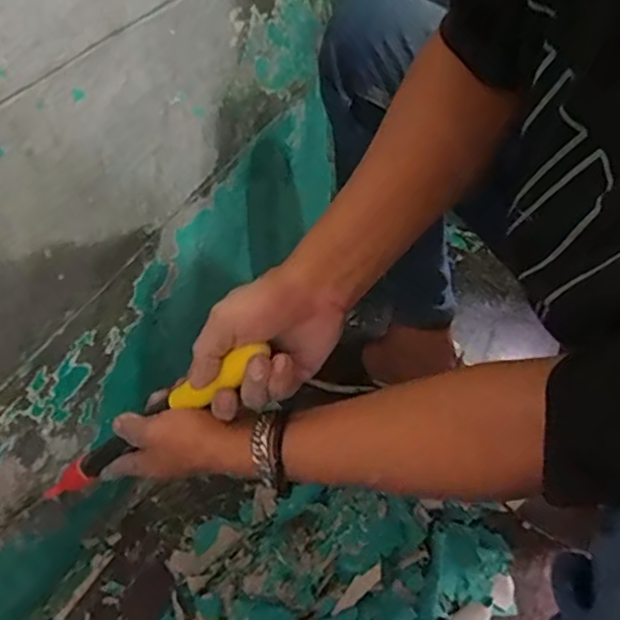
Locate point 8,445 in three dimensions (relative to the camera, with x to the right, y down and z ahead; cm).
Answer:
(-27.3, 12.2, 54.2)

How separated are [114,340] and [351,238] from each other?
13.00 inches

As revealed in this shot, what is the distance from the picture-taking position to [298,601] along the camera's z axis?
2.090 ft

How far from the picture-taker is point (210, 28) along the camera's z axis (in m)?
0.623

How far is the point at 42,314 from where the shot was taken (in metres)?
0.534

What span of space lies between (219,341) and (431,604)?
39.7 cm

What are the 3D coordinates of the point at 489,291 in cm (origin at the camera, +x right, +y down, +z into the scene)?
(28.5, -3.0, 97.7)

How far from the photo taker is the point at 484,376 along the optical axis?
36.8 cm

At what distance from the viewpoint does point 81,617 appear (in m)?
0.651

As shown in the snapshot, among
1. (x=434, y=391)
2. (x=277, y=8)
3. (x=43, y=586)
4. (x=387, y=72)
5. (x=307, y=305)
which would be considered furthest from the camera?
(x=277, y=8)

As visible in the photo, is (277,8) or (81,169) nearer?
(81,169)

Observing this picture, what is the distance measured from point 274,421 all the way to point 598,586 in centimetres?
24.9

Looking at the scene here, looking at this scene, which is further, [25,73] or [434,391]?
[25,73]

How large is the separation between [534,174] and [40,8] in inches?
14.49

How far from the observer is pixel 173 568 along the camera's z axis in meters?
0.689

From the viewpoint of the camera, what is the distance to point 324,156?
976mm

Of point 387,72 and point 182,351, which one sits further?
point 182,351

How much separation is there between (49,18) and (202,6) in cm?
19.0

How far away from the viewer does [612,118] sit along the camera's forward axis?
0.302m

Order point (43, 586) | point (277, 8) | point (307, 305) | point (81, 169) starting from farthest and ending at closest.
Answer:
point (277, 8) > point (43, 586) > point (81, 169) > point (307, 305)

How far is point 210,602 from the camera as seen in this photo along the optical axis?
64.1 cm

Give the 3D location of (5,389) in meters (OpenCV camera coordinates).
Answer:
(-0.265, 0.069, 0.521)

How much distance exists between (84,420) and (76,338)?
0.099m
